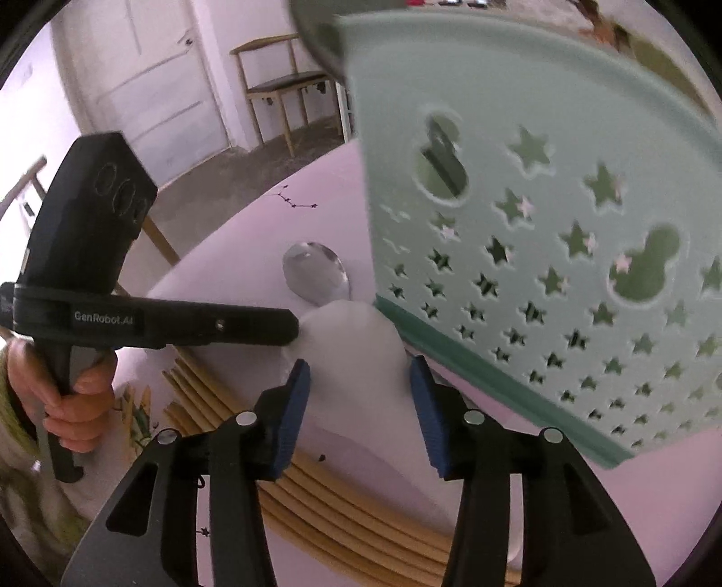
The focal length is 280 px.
> Point (171,363) — depth? In inches, please.
6.3 inches.
> How long would a straight line from point (292,286) to point (156,107) be? In inches, please.
71.5 inches.
> What is the direct line distance between point (171,363) and point (272,147)? In inches, please.
64.8 inches.
